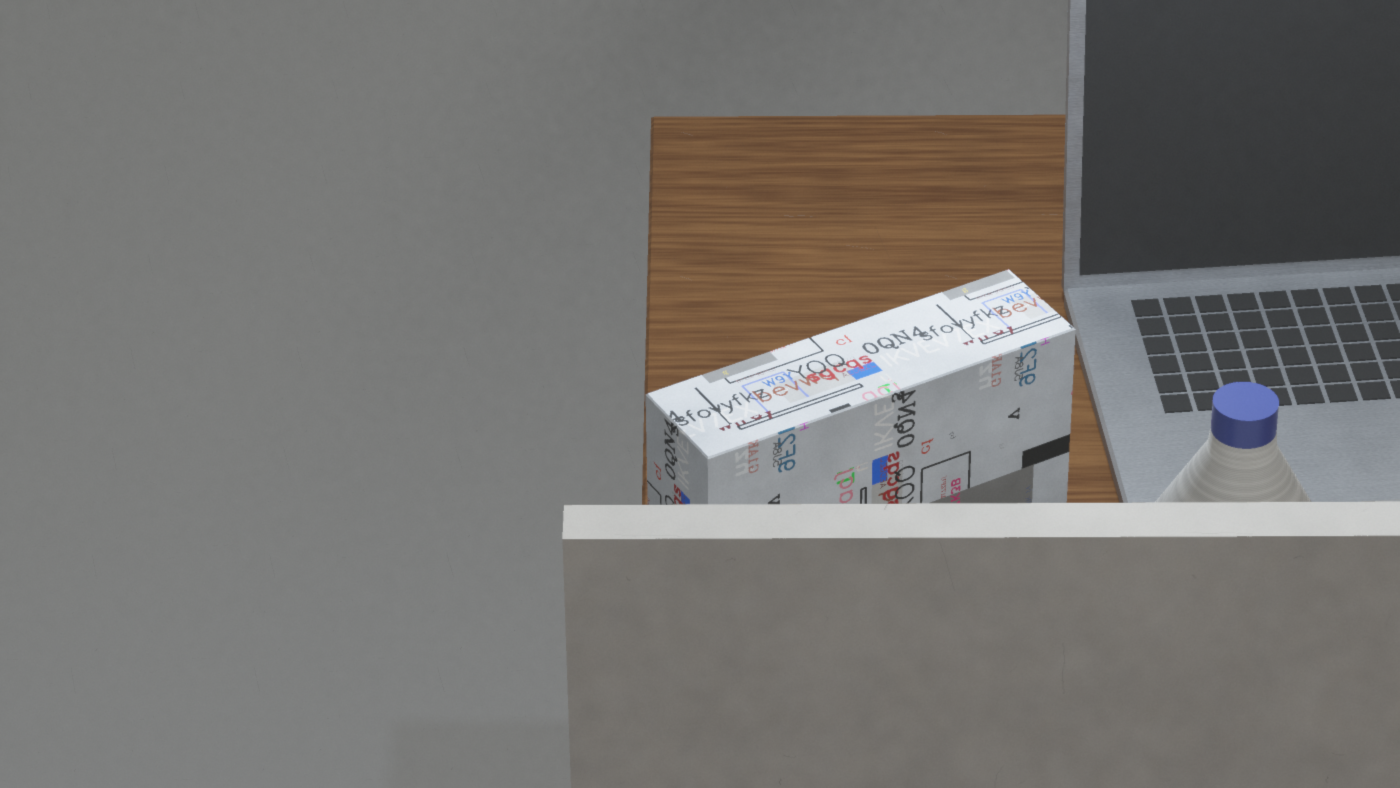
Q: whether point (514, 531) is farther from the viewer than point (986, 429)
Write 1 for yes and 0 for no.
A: 1
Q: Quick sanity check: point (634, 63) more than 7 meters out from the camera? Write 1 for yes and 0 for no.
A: 0
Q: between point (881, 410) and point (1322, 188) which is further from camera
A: point (1322, 188)
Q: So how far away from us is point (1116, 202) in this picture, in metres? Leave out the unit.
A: 2.57
